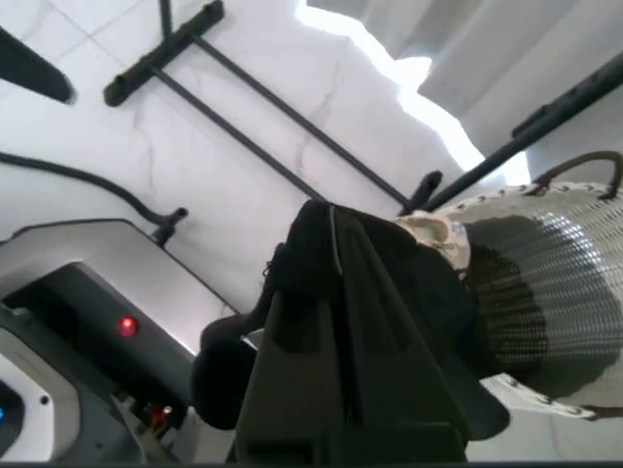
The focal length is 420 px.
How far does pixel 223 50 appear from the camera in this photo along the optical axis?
1075mm

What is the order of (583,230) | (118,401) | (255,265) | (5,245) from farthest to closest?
(255,265) → (583,230) → (5,245) → (118,401)

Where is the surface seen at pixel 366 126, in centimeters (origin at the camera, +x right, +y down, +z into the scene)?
(14.5, -28.5, 112.0)

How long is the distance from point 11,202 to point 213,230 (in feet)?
1.406

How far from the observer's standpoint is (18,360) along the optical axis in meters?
0.352

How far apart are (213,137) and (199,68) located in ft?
0.645

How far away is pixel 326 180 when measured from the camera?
41.51 inches

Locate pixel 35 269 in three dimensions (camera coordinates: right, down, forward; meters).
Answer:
(-0.403, 0.052, 0.584)

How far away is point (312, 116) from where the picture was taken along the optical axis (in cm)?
108.8

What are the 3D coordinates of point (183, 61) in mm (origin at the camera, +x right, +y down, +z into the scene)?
(-325, -436, 1038)

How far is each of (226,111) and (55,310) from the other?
2.074ft

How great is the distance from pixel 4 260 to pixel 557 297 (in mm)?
1004

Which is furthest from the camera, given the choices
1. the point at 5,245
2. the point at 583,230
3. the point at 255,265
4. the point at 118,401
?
the point at 255,265

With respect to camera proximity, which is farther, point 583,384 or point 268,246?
point 268,246

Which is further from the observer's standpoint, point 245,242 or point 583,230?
point 245,242

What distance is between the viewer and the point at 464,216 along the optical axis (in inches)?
24.34

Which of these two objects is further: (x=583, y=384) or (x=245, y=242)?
(x=245, y=242)

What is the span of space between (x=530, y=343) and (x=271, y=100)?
0.830m

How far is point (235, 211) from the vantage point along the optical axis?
96.8 centimetres

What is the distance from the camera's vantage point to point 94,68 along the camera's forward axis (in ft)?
3.177

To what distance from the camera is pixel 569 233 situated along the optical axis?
78.1 cm

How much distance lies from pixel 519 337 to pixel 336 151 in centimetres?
60.8

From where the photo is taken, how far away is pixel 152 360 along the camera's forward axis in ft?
1.971
